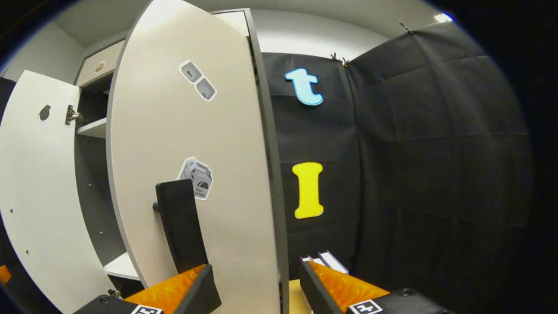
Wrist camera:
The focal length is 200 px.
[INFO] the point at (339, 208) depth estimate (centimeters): 110.5
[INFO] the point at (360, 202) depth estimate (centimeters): 114.2
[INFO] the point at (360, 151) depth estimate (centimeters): 115.8
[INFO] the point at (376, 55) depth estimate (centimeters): 94.5
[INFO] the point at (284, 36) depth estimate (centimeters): 125.3
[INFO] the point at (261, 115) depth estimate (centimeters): 34.6
